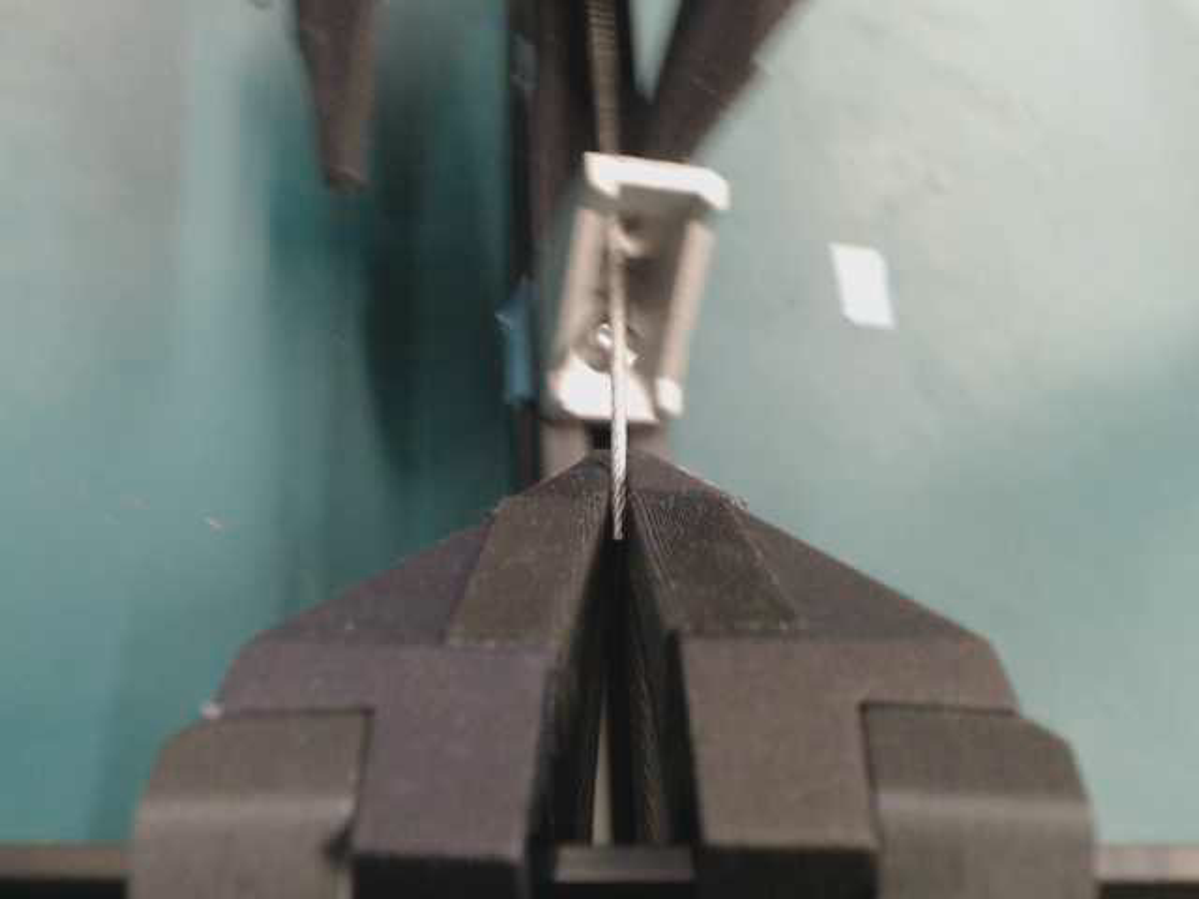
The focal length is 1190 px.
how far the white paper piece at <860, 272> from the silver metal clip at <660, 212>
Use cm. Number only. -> 9.3
